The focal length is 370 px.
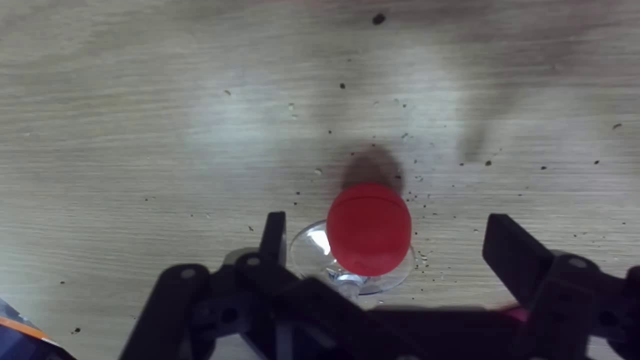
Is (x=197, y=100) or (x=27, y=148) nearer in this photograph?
(x=197, y=100)

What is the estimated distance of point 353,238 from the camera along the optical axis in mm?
164

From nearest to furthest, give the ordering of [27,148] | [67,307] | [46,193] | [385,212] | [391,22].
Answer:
[391,22] → [385,212] → [27,148] → [46,193] → [67,307]

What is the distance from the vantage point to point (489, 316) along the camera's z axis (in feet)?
0.307

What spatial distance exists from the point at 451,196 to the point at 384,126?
5.6cm

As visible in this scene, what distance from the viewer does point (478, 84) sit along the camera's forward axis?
5.74 inches

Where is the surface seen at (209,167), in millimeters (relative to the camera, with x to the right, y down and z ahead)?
(-58, -8, 192)

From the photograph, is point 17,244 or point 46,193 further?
point 17,244

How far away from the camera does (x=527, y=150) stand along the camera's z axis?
164 mm

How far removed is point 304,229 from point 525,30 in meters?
0.146

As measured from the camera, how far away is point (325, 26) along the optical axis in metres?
0.137

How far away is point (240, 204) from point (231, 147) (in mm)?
41

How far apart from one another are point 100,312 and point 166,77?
0.881ft

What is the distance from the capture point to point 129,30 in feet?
0.479

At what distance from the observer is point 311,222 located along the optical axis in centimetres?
21.4

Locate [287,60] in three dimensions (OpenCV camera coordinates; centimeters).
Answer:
(-1.3, -4.9, 14.7)

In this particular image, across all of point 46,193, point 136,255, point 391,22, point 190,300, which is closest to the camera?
point 190,300

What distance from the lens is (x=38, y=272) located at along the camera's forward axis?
0.291m

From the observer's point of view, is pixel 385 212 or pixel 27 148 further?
pixel 27 148

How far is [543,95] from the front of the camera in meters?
0.146

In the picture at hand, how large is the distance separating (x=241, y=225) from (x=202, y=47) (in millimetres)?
110

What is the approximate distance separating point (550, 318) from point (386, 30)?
0.105 meters

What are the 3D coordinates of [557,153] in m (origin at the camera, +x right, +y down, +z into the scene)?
(0.106, -0.013, 0.164)
